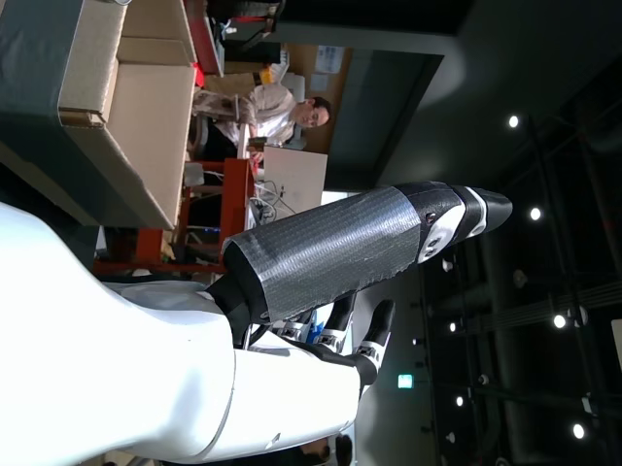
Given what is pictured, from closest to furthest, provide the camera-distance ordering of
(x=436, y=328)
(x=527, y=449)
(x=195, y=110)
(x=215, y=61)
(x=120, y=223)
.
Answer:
1. (x=120, y=223)
2. (x=215, y=61)
3. (x=195, y=110)
4. (x=527, y=449)
5. (x=436, y=328)

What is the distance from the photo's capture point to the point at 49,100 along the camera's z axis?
23.4 centimetres

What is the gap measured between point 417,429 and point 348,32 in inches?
199.41

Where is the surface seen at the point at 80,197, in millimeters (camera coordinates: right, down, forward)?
(-199, -32, 325)

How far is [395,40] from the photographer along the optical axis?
338.6cm

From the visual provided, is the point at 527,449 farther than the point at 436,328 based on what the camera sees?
No

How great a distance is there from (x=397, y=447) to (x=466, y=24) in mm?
5174

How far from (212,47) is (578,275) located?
3884mm

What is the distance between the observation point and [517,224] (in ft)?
15.46

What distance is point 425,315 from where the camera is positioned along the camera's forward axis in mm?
5582

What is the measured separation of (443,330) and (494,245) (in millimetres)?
1541

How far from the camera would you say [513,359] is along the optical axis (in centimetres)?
439.6

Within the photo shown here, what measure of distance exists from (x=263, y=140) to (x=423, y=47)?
2.32 meters

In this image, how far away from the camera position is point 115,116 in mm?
443

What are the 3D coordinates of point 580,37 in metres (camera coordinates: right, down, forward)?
(2.324, -1.721, 3.292)

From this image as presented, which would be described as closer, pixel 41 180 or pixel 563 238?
pixel 41 180

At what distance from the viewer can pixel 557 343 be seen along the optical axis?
160.02 inches

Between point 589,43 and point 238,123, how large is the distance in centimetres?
324.4

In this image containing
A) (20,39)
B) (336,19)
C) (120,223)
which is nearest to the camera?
(20,39)

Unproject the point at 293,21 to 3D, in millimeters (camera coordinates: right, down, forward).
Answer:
(-161, -1817, 3234)

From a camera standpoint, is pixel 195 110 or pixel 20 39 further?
pixel 195 110

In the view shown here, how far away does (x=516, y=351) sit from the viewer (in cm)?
443.0

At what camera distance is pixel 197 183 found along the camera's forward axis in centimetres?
160.4
